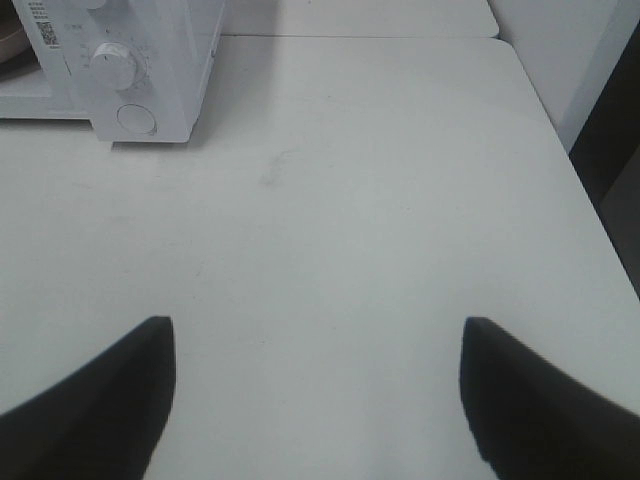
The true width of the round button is 3.6 centimetres.
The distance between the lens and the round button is 49.4 centimetres.
